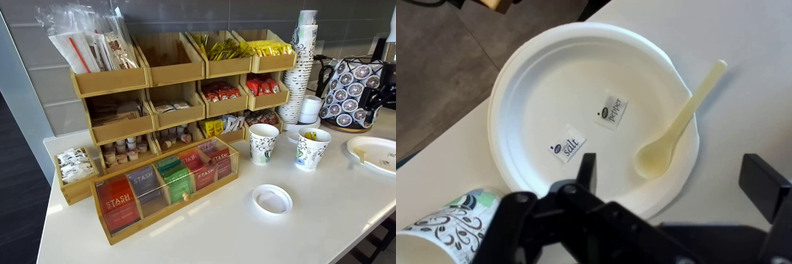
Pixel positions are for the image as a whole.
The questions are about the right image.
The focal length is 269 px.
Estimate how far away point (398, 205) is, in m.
0.35
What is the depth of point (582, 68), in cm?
28.3
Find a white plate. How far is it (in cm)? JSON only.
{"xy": [557, 80], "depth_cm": 28.8}
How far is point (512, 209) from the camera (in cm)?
10.1
